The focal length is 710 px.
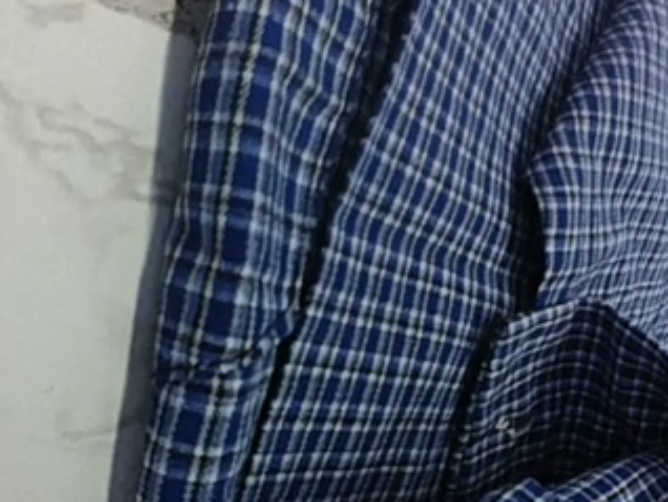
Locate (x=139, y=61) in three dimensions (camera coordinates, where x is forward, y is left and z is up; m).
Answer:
(0.091, 0.026, 0.026)

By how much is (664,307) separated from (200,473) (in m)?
0.202

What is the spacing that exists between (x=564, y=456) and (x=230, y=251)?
4.21 inches

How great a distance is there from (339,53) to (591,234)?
0.089 metres

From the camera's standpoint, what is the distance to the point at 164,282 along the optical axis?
0.096 metres

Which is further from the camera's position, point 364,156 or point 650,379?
point 650,379

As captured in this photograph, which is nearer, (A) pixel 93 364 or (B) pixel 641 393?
(A) pixel 93 364

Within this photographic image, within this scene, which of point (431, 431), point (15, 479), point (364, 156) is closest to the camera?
point (15, 479)

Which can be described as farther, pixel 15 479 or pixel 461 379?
pixel 461 379

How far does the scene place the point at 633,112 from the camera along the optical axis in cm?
17.1

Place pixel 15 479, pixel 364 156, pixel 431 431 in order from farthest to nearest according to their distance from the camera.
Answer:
pixel 431 431 → pixel 364 156 → pixel 15 479

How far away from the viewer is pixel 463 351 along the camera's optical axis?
0.140m

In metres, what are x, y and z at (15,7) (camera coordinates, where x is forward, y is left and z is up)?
(0.077, 0.038, 0.030)

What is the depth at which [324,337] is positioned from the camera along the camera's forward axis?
110 mm

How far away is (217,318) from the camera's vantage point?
0.092m

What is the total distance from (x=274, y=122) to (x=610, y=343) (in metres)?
0.097

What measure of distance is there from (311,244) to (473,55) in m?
0.052

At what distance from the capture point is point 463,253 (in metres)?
0.135

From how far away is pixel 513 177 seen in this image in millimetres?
146

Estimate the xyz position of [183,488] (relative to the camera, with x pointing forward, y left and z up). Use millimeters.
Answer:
(92, 21, -32)

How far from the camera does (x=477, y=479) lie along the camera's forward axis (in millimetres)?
147

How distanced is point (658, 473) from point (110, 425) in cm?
10.9

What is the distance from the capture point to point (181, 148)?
3.84 inches
